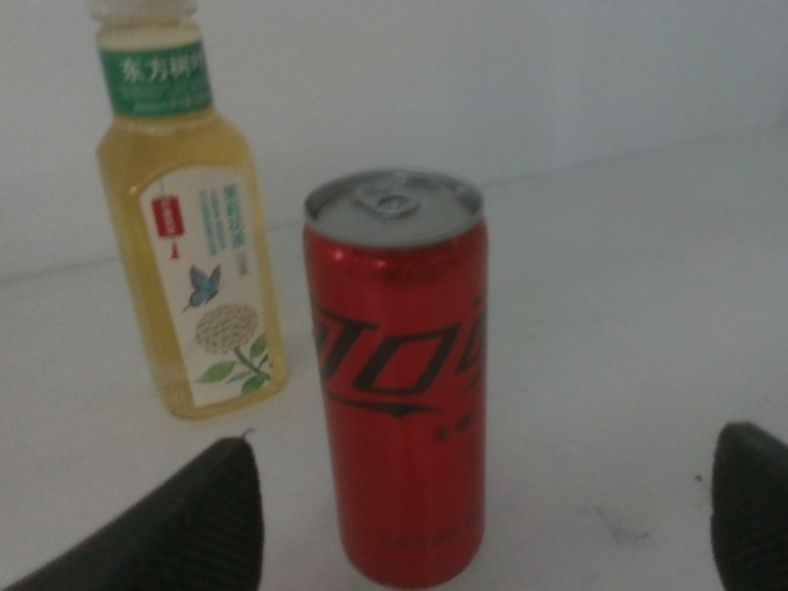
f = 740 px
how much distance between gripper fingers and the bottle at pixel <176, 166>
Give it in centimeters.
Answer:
roughly 23.6 centimetres
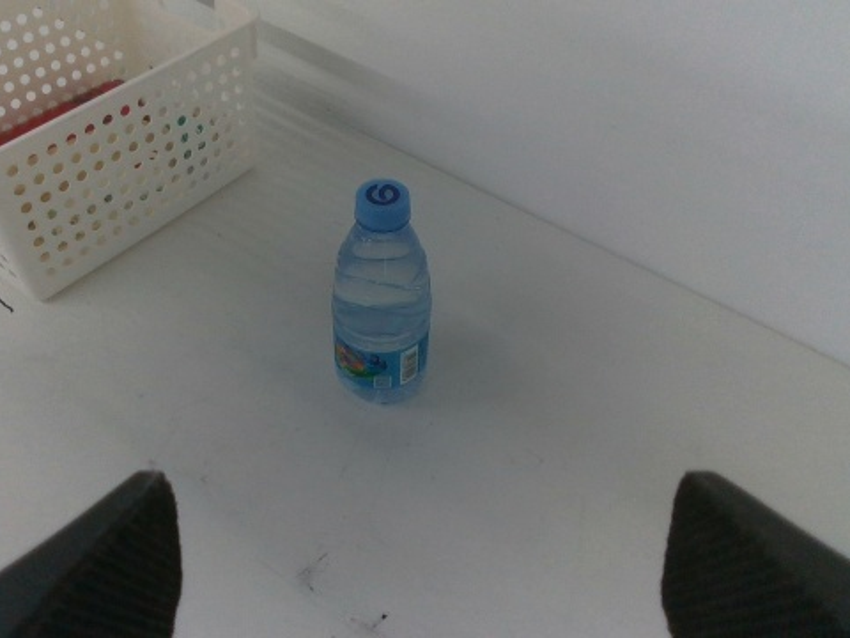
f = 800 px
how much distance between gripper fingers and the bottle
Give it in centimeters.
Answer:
roughly 35.7 centimetres
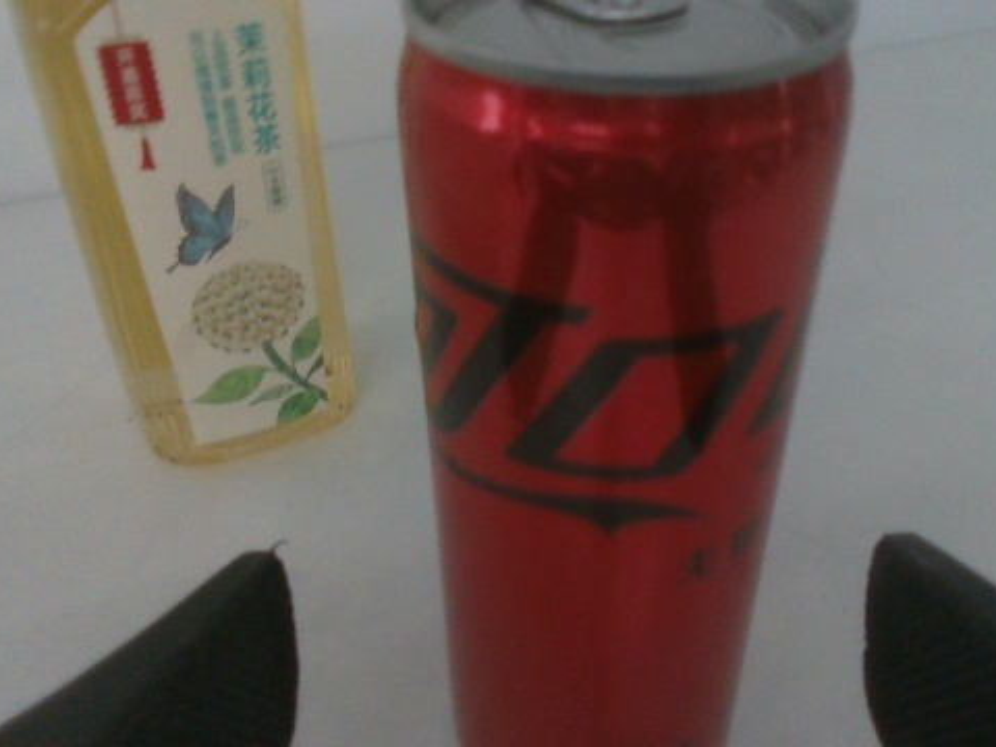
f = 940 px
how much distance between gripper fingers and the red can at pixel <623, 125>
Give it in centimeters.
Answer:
roughly 7.4 centimetres
